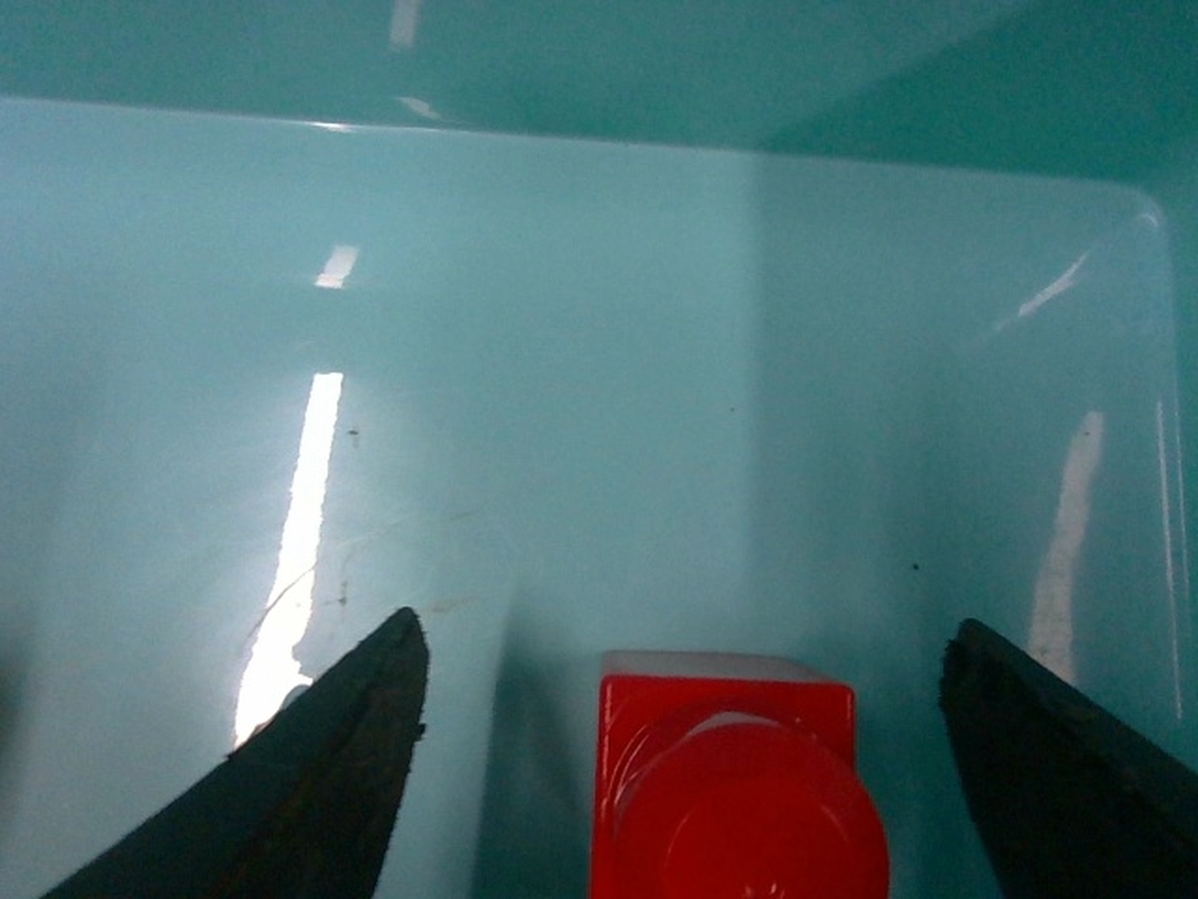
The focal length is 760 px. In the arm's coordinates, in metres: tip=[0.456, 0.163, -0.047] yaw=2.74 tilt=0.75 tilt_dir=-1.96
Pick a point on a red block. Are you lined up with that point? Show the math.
Red block: pixel (730, 795)
Going straight down, the gripper lands at: (665, 639)
Error right in the image: about 0.003 m
Error up in the image: about -0.015 m
Image right, in the arm's axes = (cos(yaw), sin(yaw)) = (cos(2.74), sin(2.74)) = (-0.920, 0.391)
Image up, in the arm's axes = (-sin(yaw), cos(yaw)) = (-0.391, -0.920)
Move = error right * image right + error up * image up = 0.003 * (-0.920, 0.391) + (-0.015) * (-0.391, -0.920) = (0.003, 0.015) m
Target = tip + move = (0.456, 0.163) + (0.003, 0.015) = (0.459, 0.178) m
Distance to move = sqrt(0.003^2 + 0.015^2) = 0.015 m
Lined up (within 0.02 m)? 0.015 < 0.02, so yes
